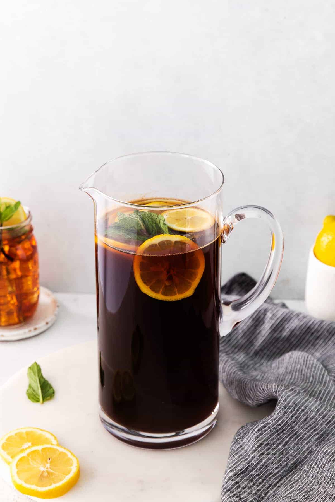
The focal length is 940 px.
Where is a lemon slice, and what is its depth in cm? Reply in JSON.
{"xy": [168, 267], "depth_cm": 76.3}
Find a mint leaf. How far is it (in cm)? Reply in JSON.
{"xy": [137, 226], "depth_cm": 75.9}
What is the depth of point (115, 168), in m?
0.837
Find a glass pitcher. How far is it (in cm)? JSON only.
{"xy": [164, 294], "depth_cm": 77.2}
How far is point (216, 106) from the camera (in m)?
1.003
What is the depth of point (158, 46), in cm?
97.9
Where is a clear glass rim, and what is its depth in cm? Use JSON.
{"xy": [136, 205], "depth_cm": 75.1}
